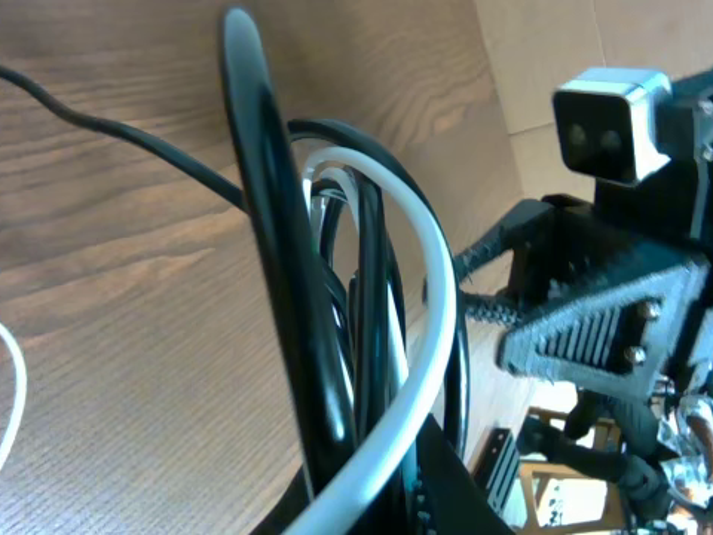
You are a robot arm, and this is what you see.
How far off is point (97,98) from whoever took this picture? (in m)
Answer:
0.274
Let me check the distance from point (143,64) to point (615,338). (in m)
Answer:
0.298
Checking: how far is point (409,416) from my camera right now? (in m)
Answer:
0.069
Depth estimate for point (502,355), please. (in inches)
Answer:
6.5
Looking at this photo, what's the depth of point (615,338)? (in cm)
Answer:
18.0
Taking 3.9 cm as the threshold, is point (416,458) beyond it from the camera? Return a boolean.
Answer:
True
